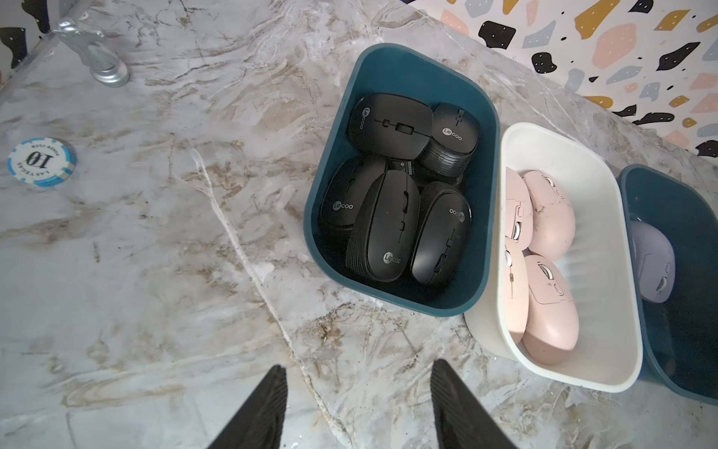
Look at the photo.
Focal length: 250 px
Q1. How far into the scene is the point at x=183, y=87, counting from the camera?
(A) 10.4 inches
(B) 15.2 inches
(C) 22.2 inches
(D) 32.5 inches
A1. (A)

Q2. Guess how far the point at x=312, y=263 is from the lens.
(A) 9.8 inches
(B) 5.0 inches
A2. (A)

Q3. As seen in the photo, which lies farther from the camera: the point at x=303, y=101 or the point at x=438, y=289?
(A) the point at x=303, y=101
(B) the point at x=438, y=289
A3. (A)

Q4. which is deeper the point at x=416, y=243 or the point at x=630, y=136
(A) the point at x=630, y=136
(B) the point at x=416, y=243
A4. (A)

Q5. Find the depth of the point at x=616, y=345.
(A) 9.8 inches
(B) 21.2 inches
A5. (A)

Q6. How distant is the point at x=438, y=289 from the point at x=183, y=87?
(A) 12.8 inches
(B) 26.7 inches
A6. (A)

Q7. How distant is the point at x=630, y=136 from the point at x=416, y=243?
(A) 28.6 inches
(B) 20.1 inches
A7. (B)

